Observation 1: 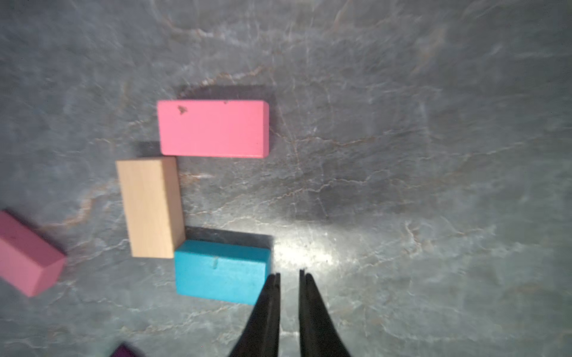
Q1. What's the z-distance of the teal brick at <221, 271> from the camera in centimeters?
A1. Around 12.5 cm.

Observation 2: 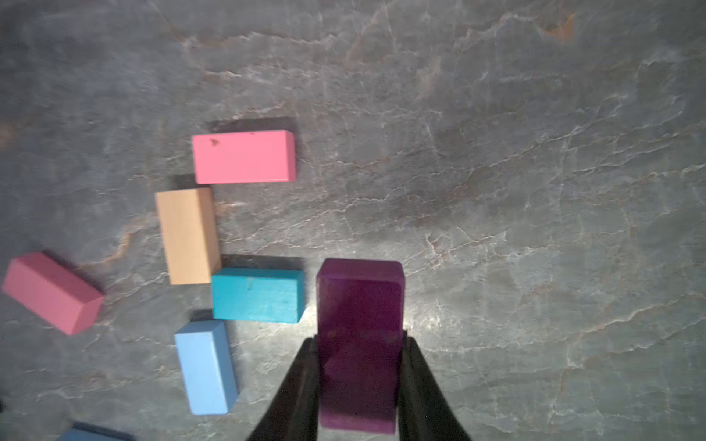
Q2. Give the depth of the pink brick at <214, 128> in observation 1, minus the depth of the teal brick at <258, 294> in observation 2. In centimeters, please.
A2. -5.5 cm.

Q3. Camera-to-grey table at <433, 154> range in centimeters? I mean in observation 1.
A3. Around 11.5 cm.

